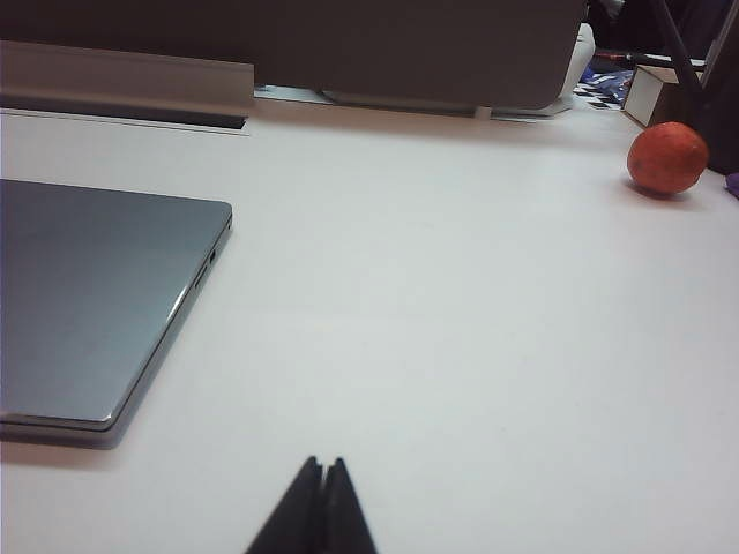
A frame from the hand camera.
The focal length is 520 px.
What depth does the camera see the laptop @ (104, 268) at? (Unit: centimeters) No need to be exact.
~33 cm.
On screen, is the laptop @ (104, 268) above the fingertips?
Yes.
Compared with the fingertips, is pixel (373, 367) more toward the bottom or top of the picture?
Top.
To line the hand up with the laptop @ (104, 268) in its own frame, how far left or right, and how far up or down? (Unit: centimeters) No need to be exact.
Left 17 cm, down 9 cm.
